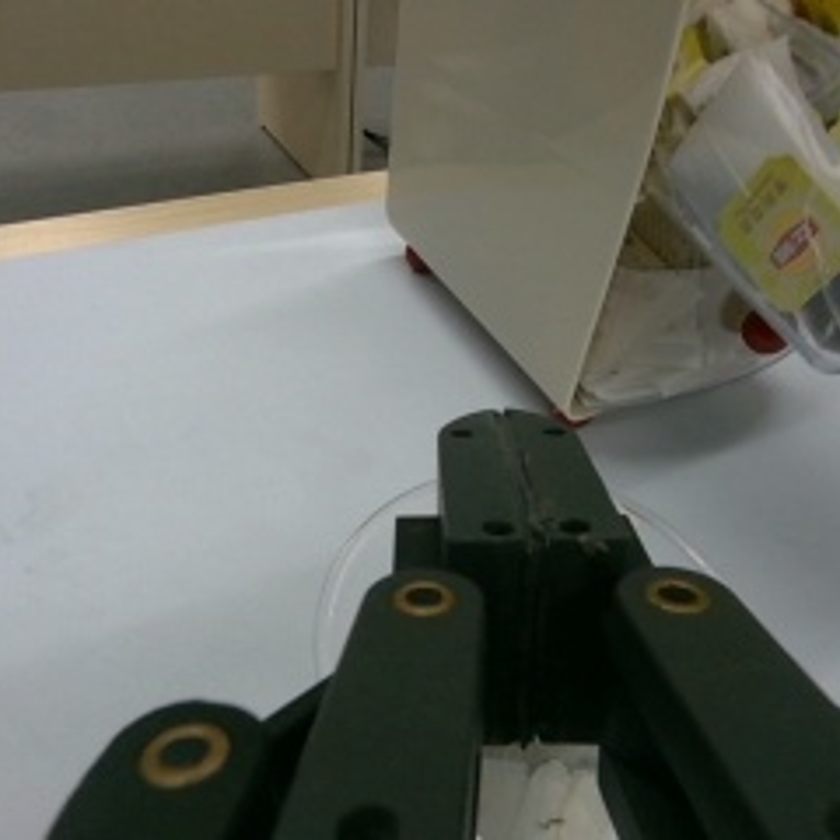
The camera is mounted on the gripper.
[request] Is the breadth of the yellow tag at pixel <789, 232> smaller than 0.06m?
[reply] Yes
